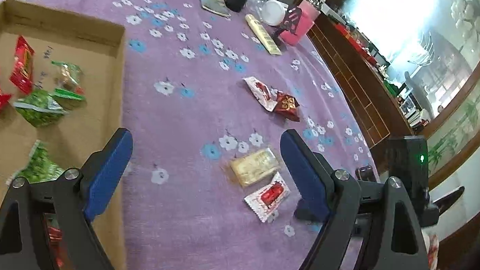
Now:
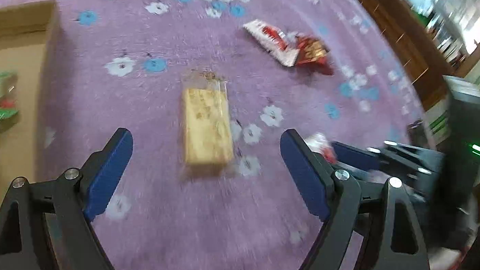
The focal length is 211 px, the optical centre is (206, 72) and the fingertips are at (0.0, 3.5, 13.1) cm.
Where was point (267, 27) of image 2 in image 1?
[259, 83]
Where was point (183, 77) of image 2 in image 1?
[205, 105]
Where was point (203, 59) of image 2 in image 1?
[217, 96]
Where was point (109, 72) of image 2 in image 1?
[157, 90]
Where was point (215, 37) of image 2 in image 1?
[224, 83]
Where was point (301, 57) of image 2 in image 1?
[279, 106]
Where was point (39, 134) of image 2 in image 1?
[112, 120]
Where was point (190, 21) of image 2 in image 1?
[209, 68]
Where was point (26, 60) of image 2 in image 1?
[91, 63]
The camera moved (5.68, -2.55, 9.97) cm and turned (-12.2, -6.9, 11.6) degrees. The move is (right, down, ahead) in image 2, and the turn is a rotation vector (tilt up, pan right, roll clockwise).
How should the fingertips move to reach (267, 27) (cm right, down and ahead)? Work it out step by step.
In image 1: (259, 83)
Lens distortion: too large to triangulate
Estimated depth ≈ 24.1 cm
Right of the camera ≈ 7.4 cm
Down from the camera ≈ -5.4 cm
Offset = (right, down, depth) - fingertips = (7.4, -5.4, 24.1) - (0.0, 3.5, 13.1) = (7.4, -8.9, 11.0) cm
Between the fingers? no
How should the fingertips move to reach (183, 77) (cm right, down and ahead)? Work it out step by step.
In image 1: (205, 105)
Lens distortion: small
Corrected for the turn = (205, 105) rotated by (12.2, 6.9, -11.6) degrees = (232, 57)
Shift in x = 232 - 183 = 49 px
Pixels from centre = 232 - 206 = 26 px
Depth = (focal length * move right - pixels from centre * move ahead) / shift = (211 * 5.68 - 26 * 9.97) / 49 = (1198.48 - 259.22) / 49 = 939.26 / 49 = 19.2 cm
Right of the camera = (x - centre x) * depth / focal length = (183 - 206) * 19.2 / 211 = -2.1 cm
Down from the camera = (y - centre y) * depth / focal length = (77 - 72) * 19.2 / 211 = 0.5 cm
Offset = (right, down, depth) - fingertips = (-2.1, 0.5, 19.2) - (0.0, 3.5, 13.1) = (-2.1, -3.0, 6.1) cm
Between the fingers? no
